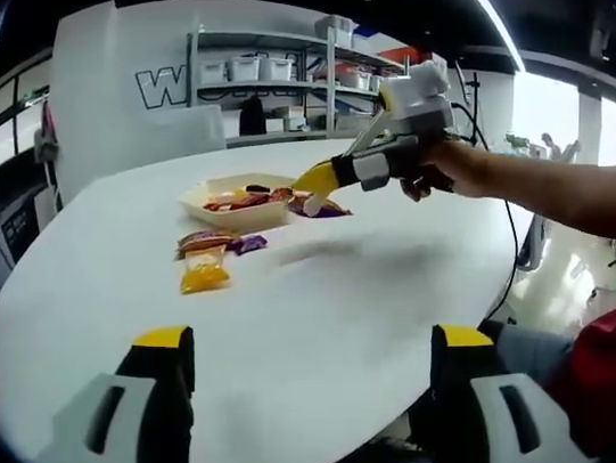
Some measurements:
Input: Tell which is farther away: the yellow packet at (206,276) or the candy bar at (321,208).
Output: The candy bar
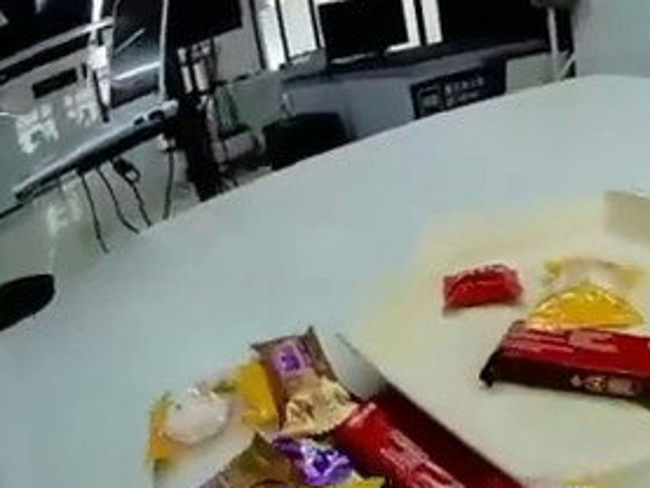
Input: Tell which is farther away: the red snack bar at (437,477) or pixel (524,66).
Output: Pixel (524,66)
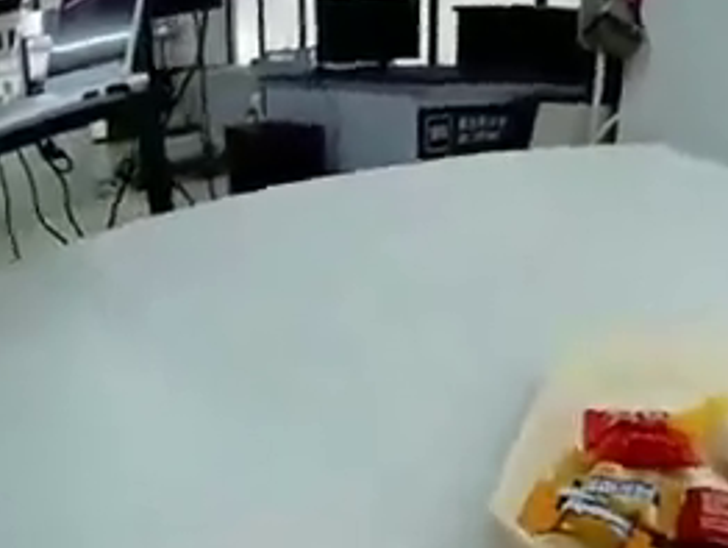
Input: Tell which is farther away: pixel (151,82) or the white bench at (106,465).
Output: Pixel (151,82)
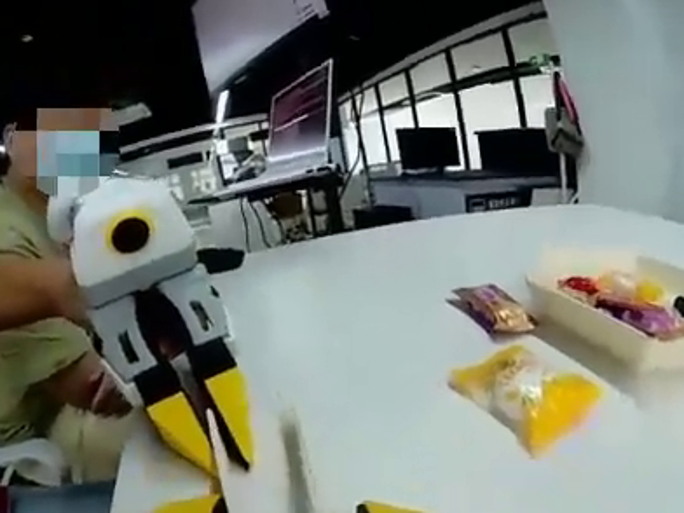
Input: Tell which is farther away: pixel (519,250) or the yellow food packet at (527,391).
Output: Pixel (519,250)
